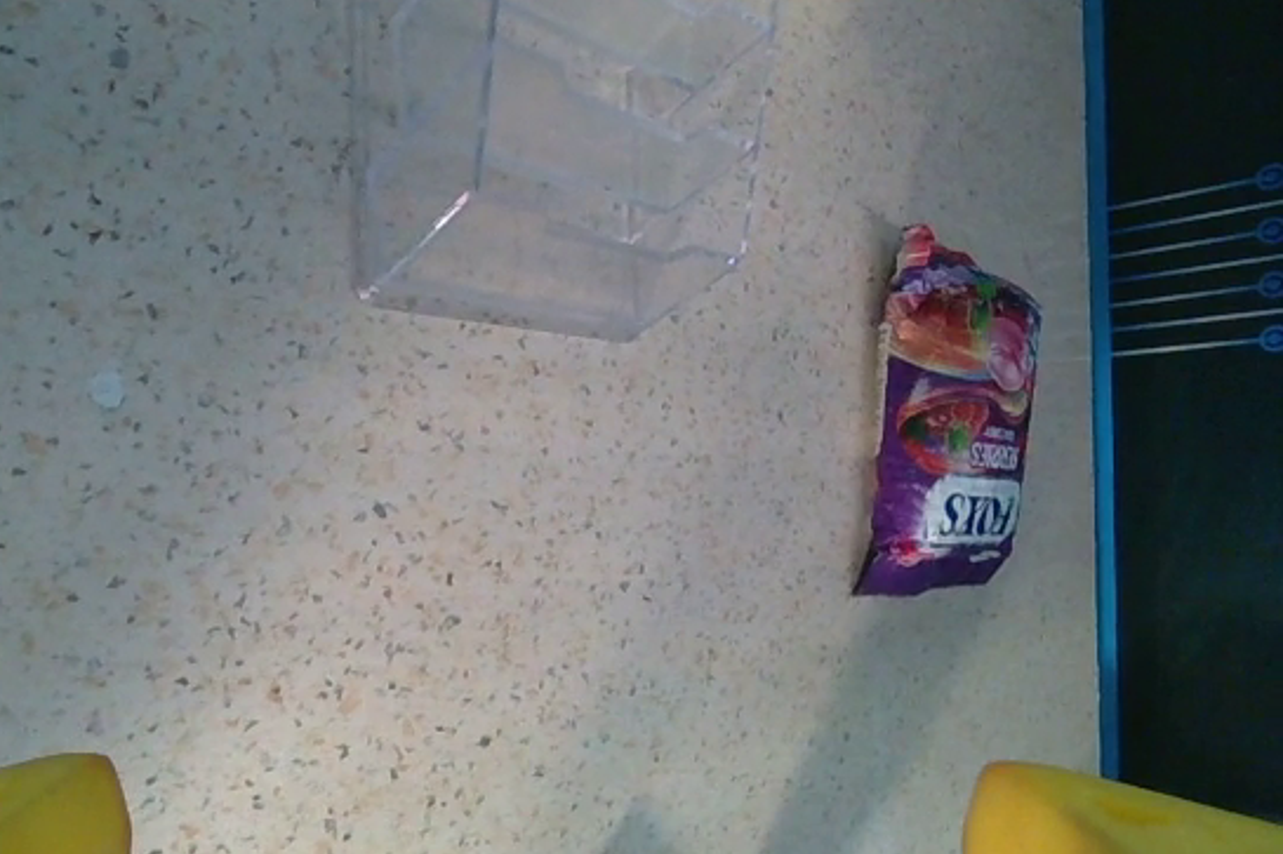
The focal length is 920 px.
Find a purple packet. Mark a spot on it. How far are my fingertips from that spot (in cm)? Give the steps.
Where the fingertips would meet: pixel (542, 808), depth ~ 9.3 cm
Purple packet: pixel (947, 415), depth ~ 39.3 cm
Ahead = object depth - fingertip depth = 39.3 - 9.3 = 30.0 cm
Right of the fingertips ~ 17.9 cm
Down from the fingertips ~ -5.9 cm
Total distance = sqrt(ahead**2 + right**2 + down**2) = sqrt(30.0**2 + 17.9**2 + (-5.9)**2) = 35.4 cm
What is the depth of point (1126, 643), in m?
0.664
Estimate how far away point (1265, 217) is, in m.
0.618
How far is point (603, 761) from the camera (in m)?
0.292
